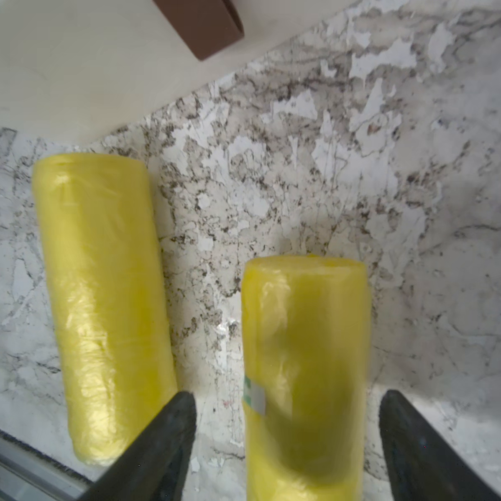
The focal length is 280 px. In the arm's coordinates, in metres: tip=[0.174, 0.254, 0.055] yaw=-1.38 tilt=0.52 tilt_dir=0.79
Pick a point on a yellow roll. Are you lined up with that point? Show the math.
Yellow roll: pixel (89, 189)
Where the gripper would land: (281, 408)
Error right in the picture ≈ -0.092 m
Error up in the picture ≈ 0.074 m
Picture right, in the arm's axes = (cos(yaw), sin(yaw)) = (cos(-1.38), sin(-1.38)) = (0.190, -0.982)
Picture up, in the arm's axes = (-sin(yaw), cos(yaw)) = (0.982, 0.190)
Move = error right × picture right + error up × picture up = -0.092 × (0.190, -0.982) + 0.074 × (0.982, 0.190) = (0.055, 0.104) m
New position = tip + move = (0.174, 0.254) + (0.055, 0.104) = (0.229, 0.358) m
Length of the move = √(0.055² + 0.104²) = 0.118 m
Lined up (within 0.02 m)? 0.118 ≥ 0.02, so no
